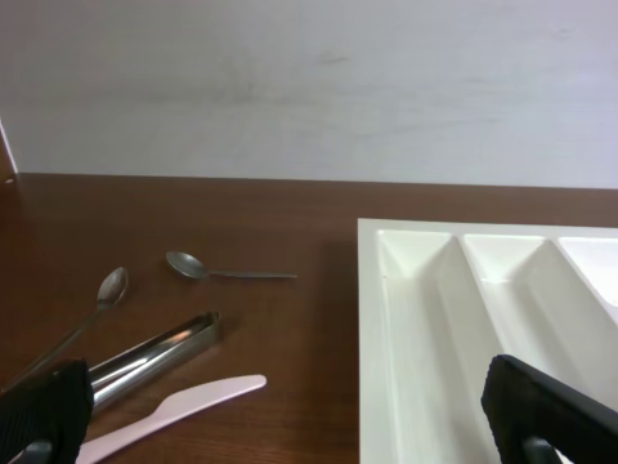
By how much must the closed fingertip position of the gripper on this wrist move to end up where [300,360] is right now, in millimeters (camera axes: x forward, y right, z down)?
(230, -2, 66)

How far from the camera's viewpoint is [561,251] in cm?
36.4

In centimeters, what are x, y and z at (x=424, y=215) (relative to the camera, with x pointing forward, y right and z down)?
(52.9, 14.3, -2.0)

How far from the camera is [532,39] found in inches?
20.18

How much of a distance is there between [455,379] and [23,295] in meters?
0.401

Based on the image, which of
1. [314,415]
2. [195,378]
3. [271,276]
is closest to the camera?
[314,415]

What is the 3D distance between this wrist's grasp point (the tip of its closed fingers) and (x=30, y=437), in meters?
0.051

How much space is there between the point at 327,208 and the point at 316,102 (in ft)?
0.486

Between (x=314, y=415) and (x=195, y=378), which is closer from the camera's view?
(x=314, y=415)

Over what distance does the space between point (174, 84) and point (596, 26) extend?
0.533 meters

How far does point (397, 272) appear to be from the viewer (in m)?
0.413

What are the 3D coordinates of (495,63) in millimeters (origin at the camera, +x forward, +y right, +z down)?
(529, 232, -210)

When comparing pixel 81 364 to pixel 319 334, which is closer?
pixel 81 364

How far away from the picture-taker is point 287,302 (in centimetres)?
38.6

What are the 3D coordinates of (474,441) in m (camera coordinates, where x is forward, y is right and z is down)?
(0.276, 0.108, 0.137)

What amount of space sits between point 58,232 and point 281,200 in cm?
28.5

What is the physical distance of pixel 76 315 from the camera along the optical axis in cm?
37.1

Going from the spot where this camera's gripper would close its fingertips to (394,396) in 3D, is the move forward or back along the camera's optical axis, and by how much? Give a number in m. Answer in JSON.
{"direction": "forward", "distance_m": 0.210}

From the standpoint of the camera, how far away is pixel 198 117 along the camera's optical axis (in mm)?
598

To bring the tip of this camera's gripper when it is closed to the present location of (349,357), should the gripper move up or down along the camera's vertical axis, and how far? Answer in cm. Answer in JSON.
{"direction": "down", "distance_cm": 6.4}

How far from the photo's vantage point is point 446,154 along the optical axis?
590 mm

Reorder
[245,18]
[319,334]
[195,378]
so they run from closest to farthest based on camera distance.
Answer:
[195,378] → [319,334] → [245,18]

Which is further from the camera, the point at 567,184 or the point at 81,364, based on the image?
the point at 567,184

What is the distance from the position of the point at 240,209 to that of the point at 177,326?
223mm

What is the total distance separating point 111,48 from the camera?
56.3 centimetres

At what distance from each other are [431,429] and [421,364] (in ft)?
0.186

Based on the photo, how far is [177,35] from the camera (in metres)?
0.547
